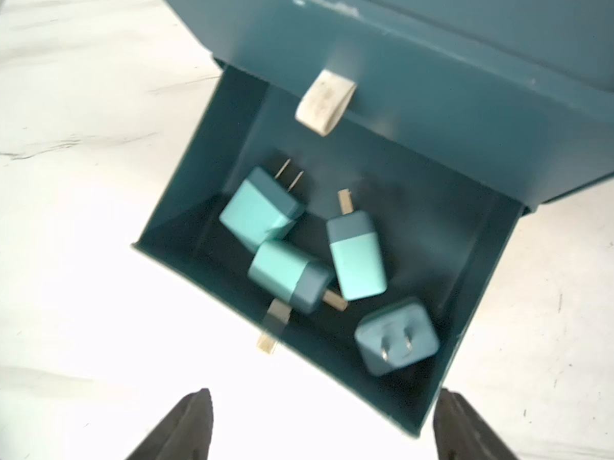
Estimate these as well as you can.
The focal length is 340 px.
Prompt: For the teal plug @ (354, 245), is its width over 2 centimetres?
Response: Yes.

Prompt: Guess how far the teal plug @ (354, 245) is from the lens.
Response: Approximately 226 millimetres.

